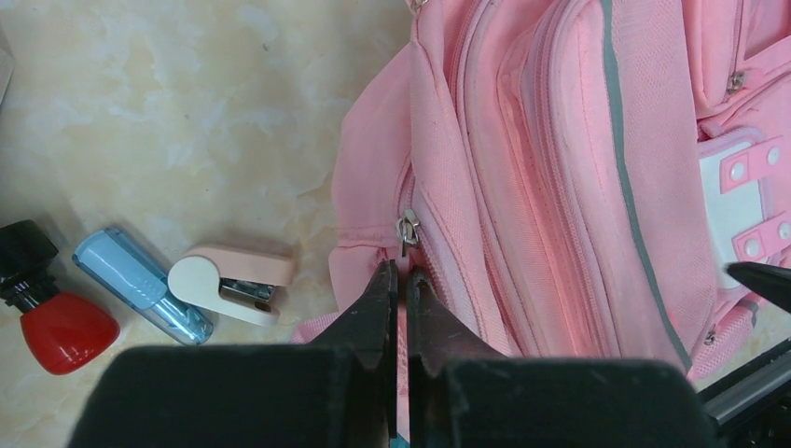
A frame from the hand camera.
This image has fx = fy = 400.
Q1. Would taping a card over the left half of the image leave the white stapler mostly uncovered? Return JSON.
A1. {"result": "no"}

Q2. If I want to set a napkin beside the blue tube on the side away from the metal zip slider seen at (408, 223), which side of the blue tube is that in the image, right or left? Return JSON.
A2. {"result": "left"}

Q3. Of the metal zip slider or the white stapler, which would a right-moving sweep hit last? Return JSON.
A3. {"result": "the metal zip slider"}

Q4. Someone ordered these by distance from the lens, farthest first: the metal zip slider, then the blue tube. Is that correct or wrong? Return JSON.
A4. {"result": "wrong"}

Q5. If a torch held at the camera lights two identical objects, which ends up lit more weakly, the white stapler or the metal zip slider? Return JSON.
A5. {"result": "the white stapler"}

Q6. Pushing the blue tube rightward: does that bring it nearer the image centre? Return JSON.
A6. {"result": "yes"}

